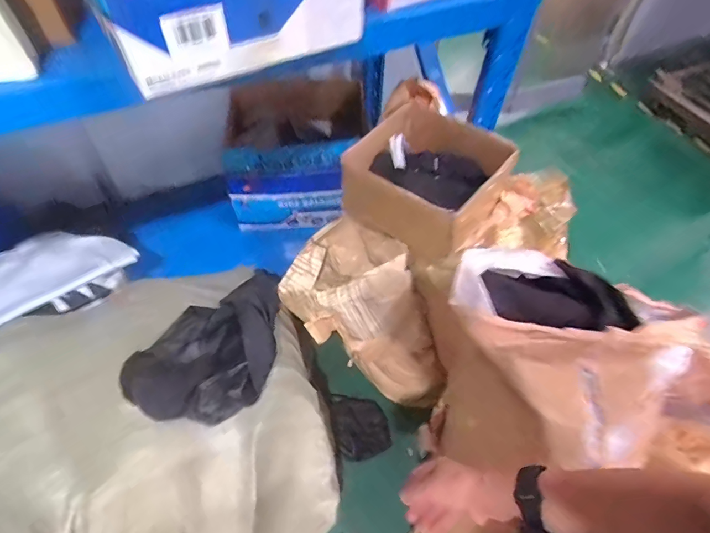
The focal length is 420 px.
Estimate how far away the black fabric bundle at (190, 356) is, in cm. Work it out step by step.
Opposite edges: (122, 393), (280, 300)
Physical size ≈ 38.4 cm
Apparent size = √((280 − 122)² + (393 − 300)²) = 183 px
Distance = focal length × physical size / apparent size = 420 × 38.4 / 183 = 88.1 cm
